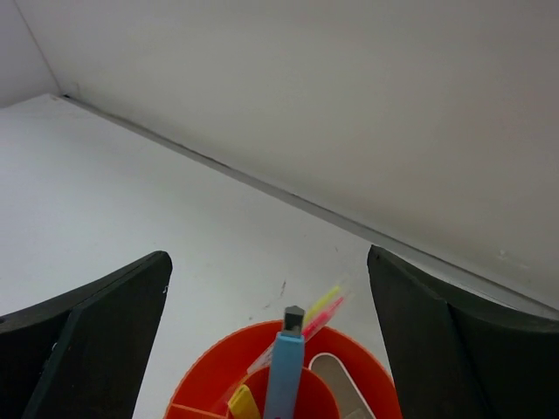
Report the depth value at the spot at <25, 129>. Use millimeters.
708
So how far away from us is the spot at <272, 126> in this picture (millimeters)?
475
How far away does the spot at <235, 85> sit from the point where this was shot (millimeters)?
474
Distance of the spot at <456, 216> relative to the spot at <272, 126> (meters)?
0.259
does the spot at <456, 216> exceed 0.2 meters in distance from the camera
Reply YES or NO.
YES.
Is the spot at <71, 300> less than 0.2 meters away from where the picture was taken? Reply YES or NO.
YES.
